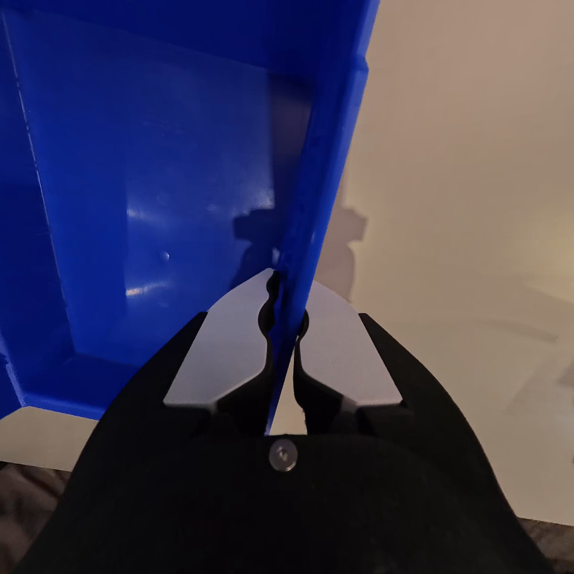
Does point x=407, y=338 sit beyond the 9.5 cm mark from the camera? Return a boolean. Answer: true
What is the depth value of point x=184, y=268? Answer: 20.0 cm
Range to point x=107, y=388? Answer: 22.9 cm
Work out how far point x=331, y=129 is from the camera's viewpoint. Answer: 7.8 cm
Could you estimate how much farther point x=496, y=276 is from the camera than point x=468, y=455? Answer: 13.1 cm
Give me the range from the camera to point x=349, y=157. Answer: 15.9 cm
